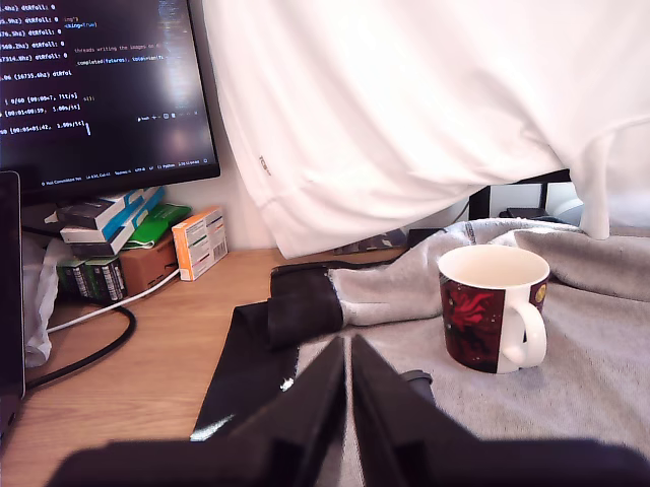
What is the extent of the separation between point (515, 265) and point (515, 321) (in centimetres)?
6.8

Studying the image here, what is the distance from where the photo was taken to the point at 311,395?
0.095 meters

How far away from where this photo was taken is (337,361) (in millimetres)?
111

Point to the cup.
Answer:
(493, 307)

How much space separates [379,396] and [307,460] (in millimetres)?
22

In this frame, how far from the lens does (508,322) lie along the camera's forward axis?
346mm

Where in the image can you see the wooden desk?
(152,406)

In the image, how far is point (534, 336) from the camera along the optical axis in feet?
1.102

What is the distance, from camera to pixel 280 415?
87mm

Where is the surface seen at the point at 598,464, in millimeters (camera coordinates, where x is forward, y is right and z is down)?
(53, 31, 26)

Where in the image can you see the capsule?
[416, 384]

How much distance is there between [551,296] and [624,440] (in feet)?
0.656

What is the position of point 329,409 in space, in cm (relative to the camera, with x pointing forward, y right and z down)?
(9.8, 0.0, 3.6)

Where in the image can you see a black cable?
(91, 358)

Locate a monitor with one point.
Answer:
[102, 86]

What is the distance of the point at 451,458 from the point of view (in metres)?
0.055

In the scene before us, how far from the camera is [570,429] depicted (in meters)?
0.310

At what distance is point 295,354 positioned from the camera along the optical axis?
1.391 ft

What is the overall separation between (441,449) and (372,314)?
1.337ft
